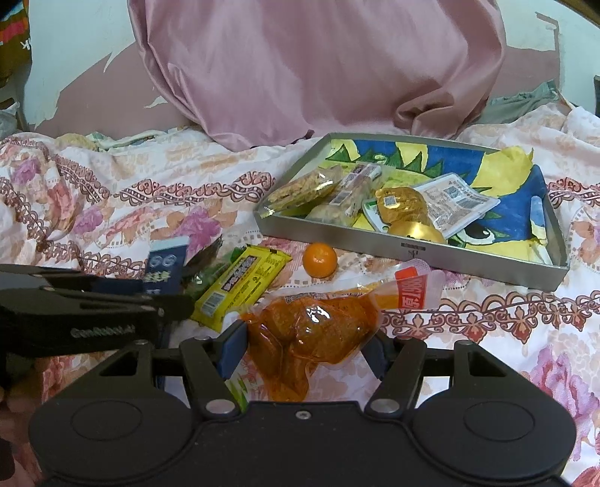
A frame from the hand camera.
Question: So to get the cartoon-print liner to the pink satin pillow at (319, 67), are we moving it closer to the camera or farther from the camera?
Answer: Farther.

Question: Given a maximum jaw aperture of 0.08 m, is the small orange fruit at (320, 259) narrow enough to be grasped between the jaws? Reply YES or NO.
Answer: YES.

Question: Must the cartoon-print liner go left or right to be in the horizontal centre of the picture?
Answer: Left.

